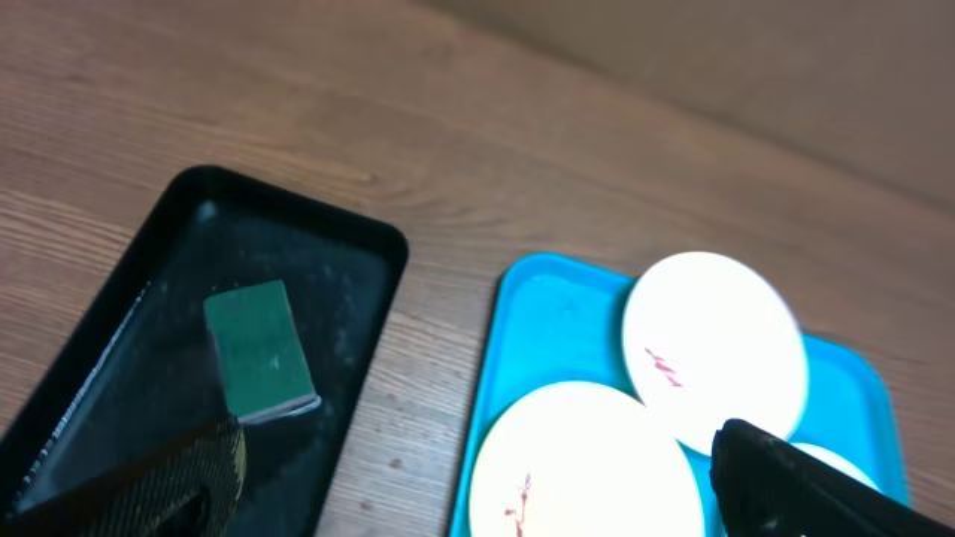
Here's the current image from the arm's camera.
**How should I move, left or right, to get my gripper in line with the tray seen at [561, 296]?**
Right.

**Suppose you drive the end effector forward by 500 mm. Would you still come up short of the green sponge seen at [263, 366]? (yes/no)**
No.

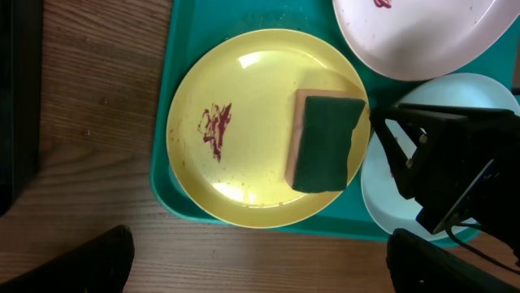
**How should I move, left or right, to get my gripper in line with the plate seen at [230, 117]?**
Left.

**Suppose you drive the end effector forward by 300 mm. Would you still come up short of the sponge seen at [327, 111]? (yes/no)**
No.

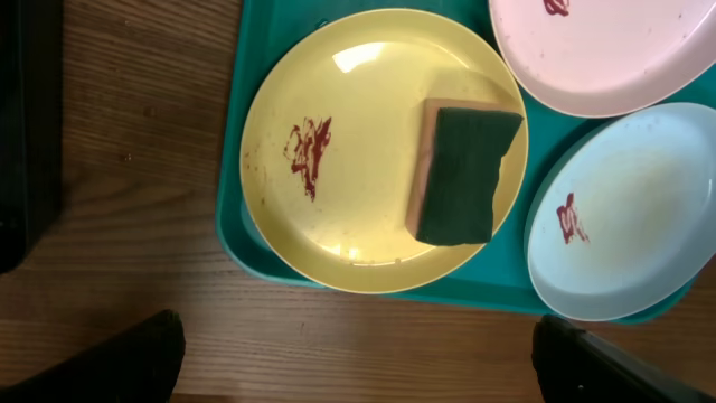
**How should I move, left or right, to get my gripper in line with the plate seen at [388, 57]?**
Right.

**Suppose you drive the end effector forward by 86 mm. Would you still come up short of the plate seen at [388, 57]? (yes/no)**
Yes.

